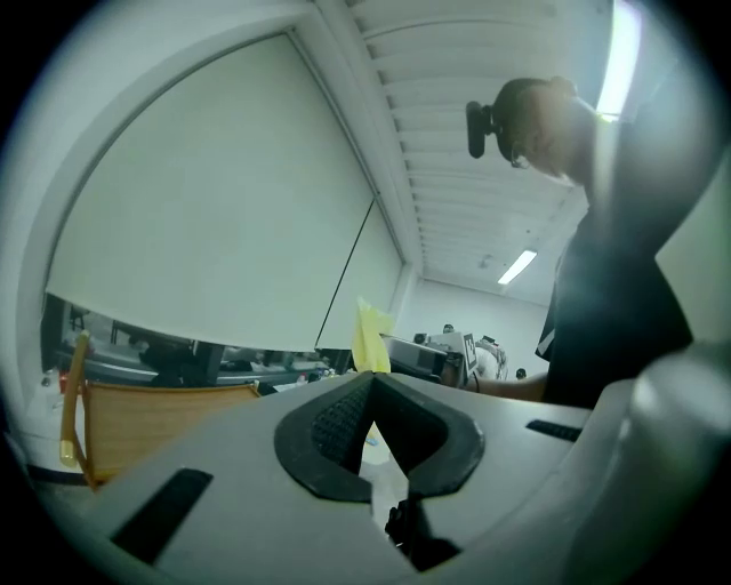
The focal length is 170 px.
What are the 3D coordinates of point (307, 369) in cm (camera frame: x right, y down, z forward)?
(-70.0, 90.8, 180.7)

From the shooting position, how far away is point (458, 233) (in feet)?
8.033

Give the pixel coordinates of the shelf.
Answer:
[159,417]

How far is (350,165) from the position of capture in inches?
52.84

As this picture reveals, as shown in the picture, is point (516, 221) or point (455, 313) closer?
point (516, 221)

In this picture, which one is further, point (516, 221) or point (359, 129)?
point (516, 221)

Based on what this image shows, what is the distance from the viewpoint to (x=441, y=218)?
2.312 m

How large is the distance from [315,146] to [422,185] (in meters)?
1.429

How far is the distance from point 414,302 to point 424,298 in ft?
0.824

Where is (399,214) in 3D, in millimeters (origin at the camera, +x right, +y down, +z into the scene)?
(389, -988, 2115)

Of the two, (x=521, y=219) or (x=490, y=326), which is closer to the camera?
(x=521, y=219)

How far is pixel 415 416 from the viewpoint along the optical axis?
0.069 meters

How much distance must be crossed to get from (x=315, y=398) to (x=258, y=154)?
113.0cm

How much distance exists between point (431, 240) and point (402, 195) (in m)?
1.183

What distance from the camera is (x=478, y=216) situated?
199.0cm

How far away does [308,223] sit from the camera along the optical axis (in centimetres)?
112.7

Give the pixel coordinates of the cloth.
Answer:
(369,337)

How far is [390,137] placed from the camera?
133.6 centimetres

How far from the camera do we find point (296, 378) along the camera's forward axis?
148.5 centimetres
